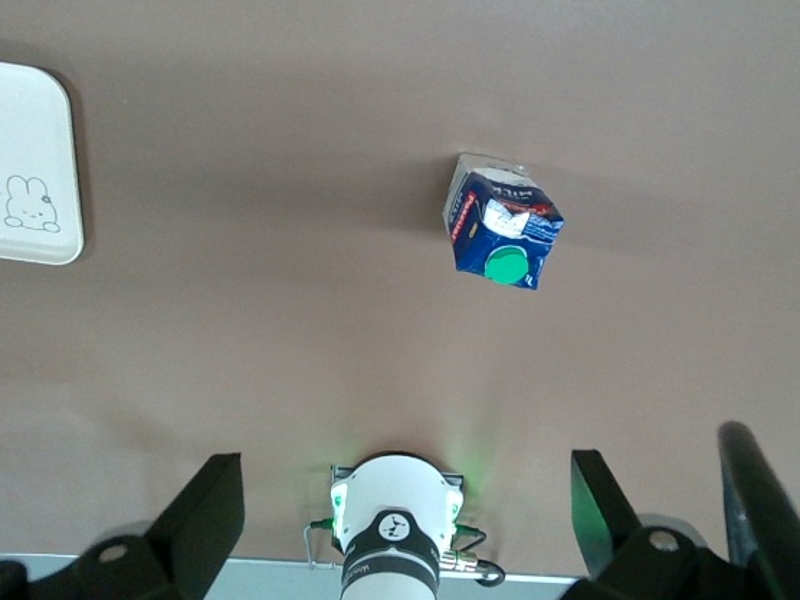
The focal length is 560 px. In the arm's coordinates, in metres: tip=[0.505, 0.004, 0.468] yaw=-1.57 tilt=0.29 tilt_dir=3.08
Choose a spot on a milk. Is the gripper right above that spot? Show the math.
Milk: pixel (504, 228)
Where the gripper would land: (435, 138)
Error right in the image ≈ 0.055 m
Error up in the image ≈ -0.028 m
Image right, in the arm's axes = (cos(yaw), sin(yaw)) = (cos(-1.57), sin(-1.57)) = (0.001, -1.000)
Image up, in the arm's axes = (-sin(yaw), cos(yaw)) = (1.000, 0.001)
Move = error right × image right + error up × image up = 0.055 × (0.001, -1.000) + (-0.028) × (1.000, 0.001) = (-0.028, -0.055) m
Target = tip + move = (0.505, 0.004) + (-0.028, -0.055) = (0.477, -0.051) m
Length of the move = √((-0.028)² + (-0.055)²) = 0.062 m
Lined up (within 0.02 m)? 0.062 ≥ 0.02, so no
